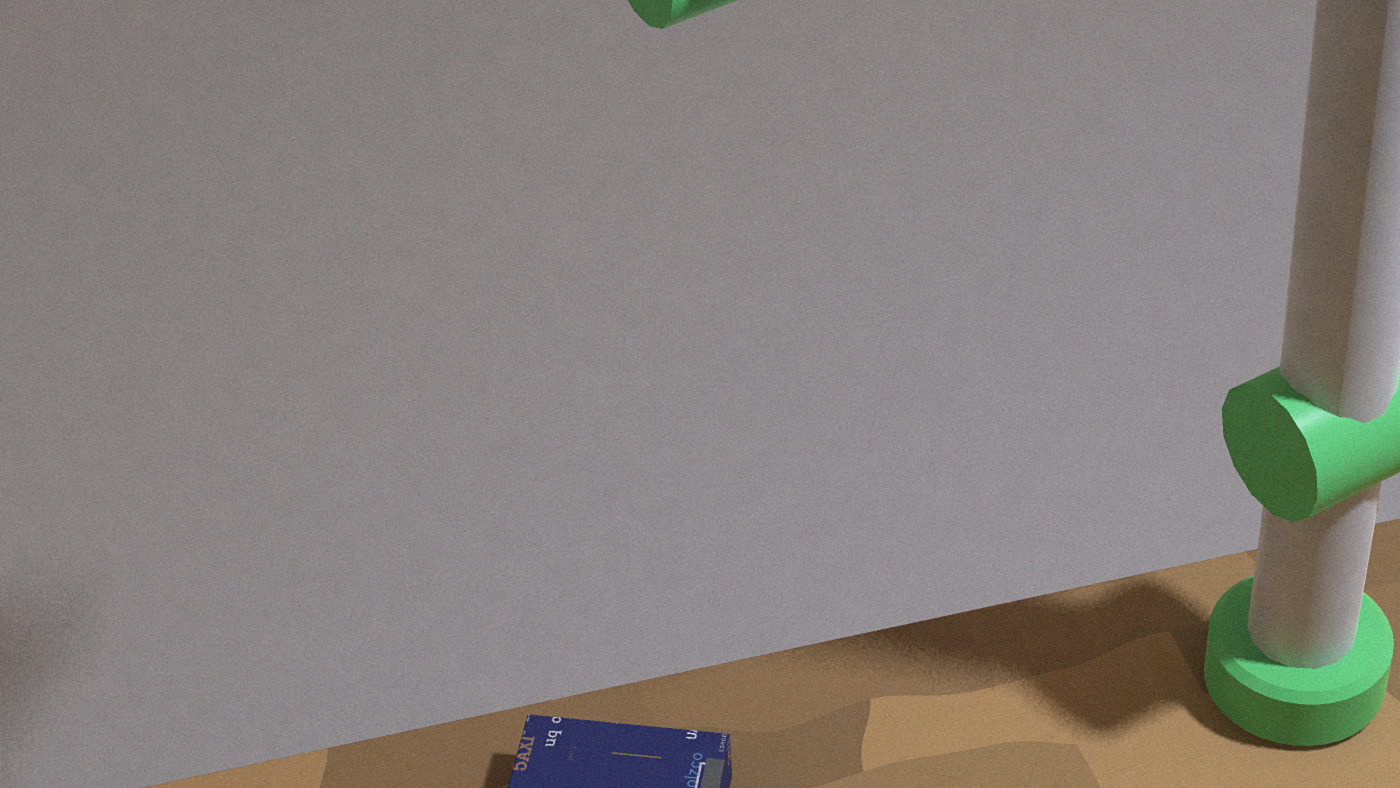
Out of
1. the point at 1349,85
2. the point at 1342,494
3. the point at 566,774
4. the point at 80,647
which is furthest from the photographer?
the point at 80,647

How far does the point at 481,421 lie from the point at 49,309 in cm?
46.5

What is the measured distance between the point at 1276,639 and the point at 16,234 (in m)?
1.884

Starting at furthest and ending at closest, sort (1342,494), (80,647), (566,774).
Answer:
(80,647)
(566,774)
(1342,494)

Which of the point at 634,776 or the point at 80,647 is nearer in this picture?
the point at 634,776

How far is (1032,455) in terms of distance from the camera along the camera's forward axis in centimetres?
251.2

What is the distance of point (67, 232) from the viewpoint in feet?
9.203

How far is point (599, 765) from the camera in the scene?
1.179 meters

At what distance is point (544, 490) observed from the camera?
2.508m

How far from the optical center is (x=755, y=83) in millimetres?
2933

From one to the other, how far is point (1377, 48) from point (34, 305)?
1958mm

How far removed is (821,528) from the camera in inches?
96.78

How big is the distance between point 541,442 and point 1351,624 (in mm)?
1434

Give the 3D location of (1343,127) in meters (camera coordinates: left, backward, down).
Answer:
(-0.230, -1.004, -0.095)

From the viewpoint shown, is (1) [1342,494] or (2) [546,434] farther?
(2) [546,434]

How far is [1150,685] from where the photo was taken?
1.234 m

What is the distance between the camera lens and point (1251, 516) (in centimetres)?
244.5

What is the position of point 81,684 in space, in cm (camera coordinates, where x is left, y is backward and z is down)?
(52.1, -236.5, 24.5)

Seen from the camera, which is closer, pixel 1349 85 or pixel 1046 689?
pixel 1349 85

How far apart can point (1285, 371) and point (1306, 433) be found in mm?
28

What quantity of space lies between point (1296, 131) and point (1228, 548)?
1.944ft

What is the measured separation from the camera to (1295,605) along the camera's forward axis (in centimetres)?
116.7

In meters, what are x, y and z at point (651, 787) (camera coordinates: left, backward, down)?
(0.020, -1.169, 0.164)
